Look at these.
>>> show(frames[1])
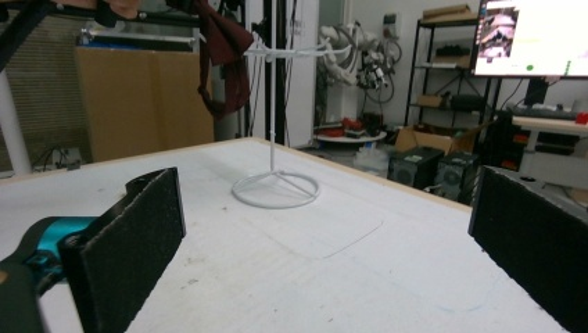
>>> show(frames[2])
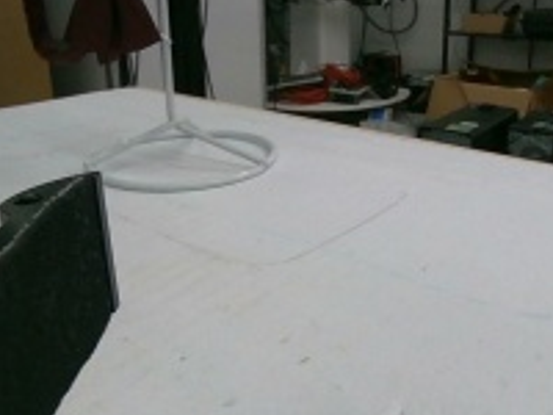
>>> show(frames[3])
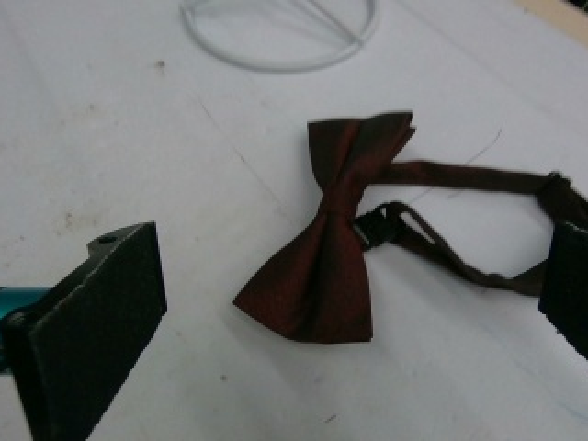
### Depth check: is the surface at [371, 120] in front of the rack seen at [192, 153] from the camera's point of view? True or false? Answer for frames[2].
False.

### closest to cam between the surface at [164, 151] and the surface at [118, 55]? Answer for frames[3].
The surface at [164, 151].

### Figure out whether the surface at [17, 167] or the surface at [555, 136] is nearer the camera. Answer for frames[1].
The surface at [555, 136].

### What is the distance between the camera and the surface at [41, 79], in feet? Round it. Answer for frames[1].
Roughly 8 ft.

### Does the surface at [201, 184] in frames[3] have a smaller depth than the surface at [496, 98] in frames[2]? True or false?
True.

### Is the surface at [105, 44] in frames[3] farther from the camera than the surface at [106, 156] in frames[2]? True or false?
False.

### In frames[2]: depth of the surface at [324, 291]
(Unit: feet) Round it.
Roughly 1 ft.

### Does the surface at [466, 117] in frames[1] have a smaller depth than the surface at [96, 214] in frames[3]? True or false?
False.

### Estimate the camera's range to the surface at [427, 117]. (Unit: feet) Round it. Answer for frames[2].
Roughly 9 ft.

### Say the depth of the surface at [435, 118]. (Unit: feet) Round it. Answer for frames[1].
Roughly 10 ft.

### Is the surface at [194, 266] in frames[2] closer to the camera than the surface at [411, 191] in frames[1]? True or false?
True.

